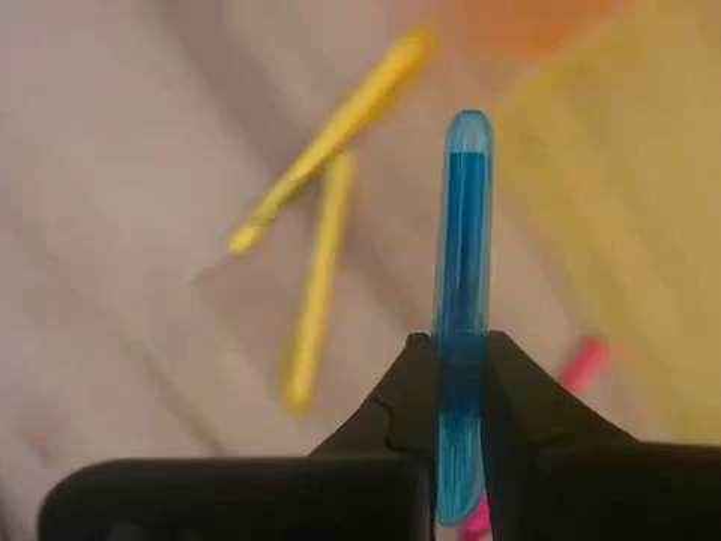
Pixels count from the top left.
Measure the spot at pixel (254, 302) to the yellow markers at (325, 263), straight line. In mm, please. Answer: 45 millimeters
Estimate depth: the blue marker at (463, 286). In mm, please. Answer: 104 millimeters
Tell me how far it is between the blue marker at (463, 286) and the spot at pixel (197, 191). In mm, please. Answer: 180 millimeters
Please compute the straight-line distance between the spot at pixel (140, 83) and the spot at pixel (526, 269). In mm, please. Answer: 206 millimeters
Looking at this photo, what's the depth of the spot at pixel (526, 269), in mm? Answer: 239 millimeters
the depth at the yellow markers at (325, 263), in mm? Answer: 242 millimeters
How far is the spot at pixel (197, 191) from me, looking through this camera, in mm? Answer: 246 millimeters
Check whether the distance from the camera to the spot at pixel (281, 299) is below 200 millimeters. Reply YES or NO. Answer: NO
